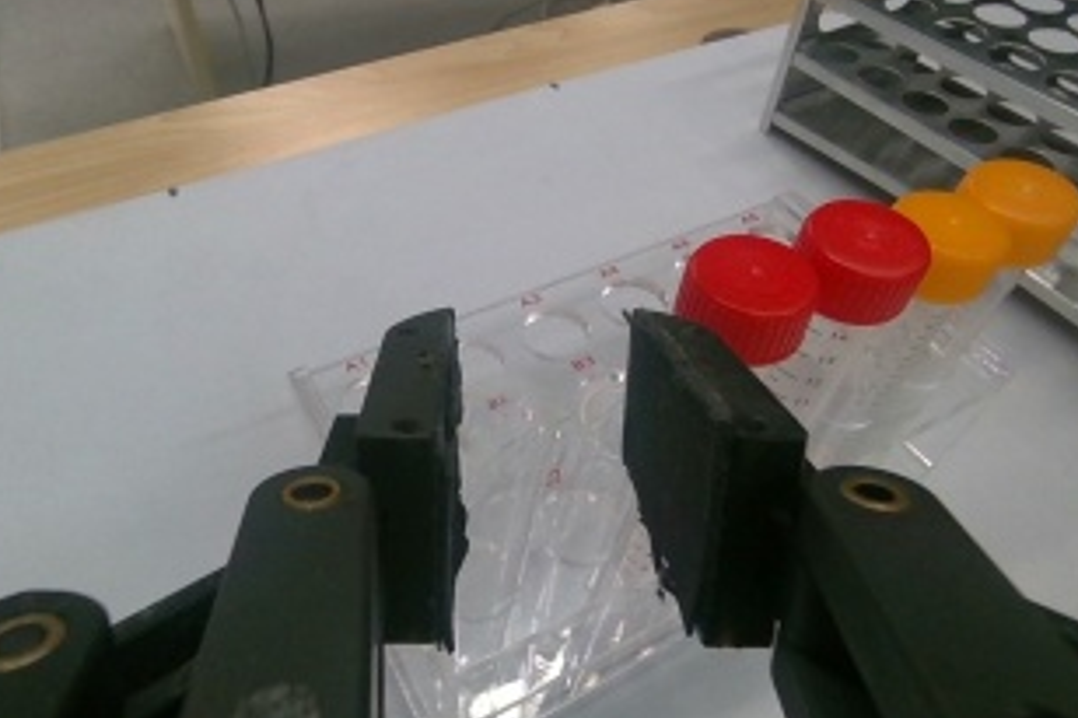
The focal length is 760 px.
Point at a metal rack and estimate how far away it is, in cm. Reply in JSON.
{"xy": [967, 57], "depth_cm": 27.3}
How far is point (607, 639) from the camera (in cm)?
19.5
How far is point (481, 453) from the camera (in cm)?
16.6
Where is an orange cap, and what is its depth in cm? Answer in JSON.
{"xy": [967, 236], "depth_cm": 13.4}
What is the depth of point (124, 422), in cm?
25.8
